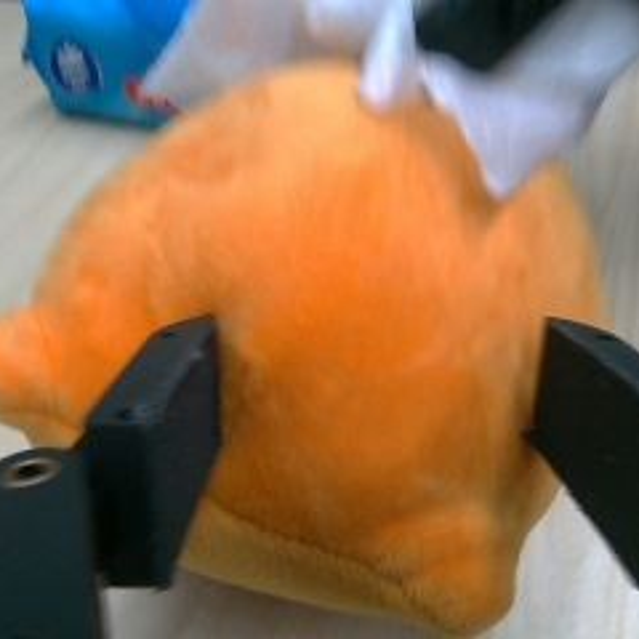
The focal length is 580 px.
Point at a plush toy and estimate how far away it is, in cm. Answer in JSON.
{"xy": [302, 219], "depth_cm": 10.2}
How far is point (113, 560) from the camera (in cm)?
6.6
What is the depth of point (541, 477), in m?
0.098
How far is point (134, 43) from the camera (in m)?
0.283
